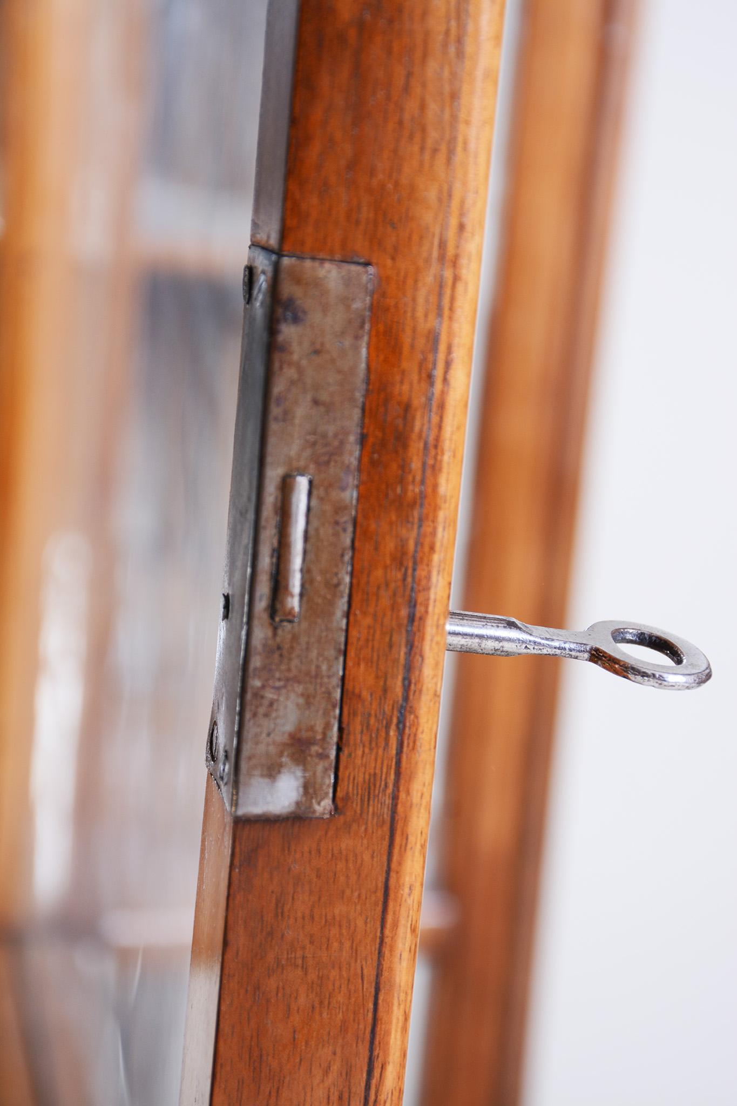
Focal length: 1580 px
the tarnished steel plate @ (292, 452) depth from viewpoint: 7.8 inches
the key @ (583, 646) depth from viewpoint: 8.8 inches
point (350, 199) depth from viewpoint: 7.7 inches
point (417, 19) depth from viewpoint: 7.6 inches
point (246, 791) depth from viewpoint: 8.0 inches
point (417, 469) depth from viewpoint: 8.0 inches
